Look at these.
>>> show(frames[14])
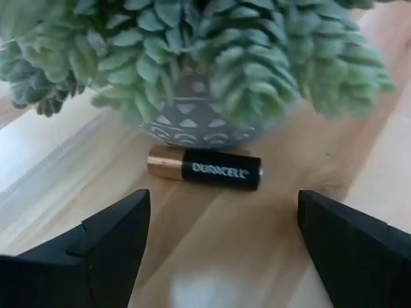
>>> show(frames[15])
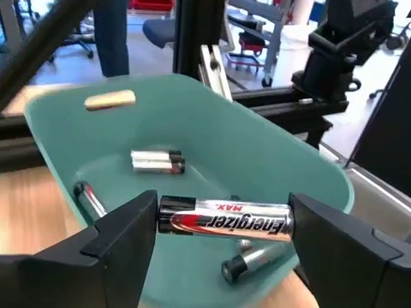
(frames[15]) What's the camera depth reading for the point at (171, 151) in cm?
Approx. 26.9 cm
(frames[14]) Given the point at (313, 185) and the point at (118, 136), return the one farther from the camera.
The point at (118, 136)
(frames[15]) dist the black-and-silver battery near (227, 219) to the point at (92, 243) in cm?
Approx. 4.7 cm
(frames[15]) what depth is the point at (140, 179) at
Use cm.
Approx. 25.3 cm
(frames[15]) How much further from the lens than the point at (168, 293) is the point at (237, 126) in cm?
Approx. 5.0 cm
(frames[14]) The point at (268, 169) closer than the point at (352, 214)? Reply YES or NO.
NO
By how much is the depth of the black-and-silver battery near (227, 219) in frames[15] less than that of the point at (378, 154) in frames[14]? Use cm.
2.2 cm
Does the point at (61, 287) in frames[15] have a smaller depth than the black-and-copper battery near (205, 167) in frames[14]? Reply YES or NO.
YES
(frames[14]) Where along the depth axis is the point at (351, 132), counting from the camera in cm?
Approx. 12.5 cm
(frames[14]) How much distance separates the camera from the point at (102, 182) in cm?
Approx. 12.4 cm
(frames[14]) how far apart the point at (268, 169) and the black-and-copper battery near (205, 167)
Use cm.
Approx. 2.8 cm
